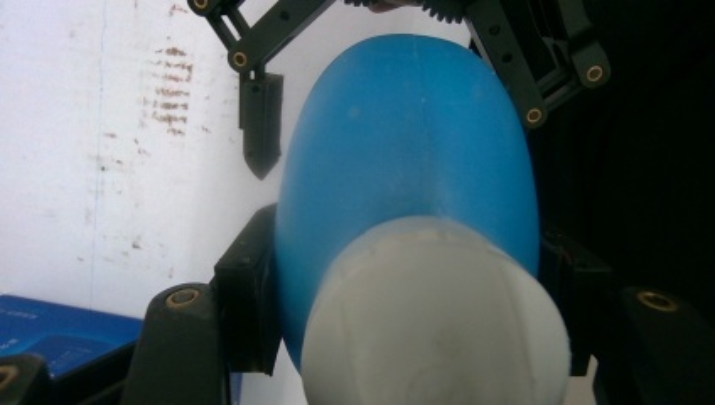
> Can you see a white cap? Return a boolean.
True
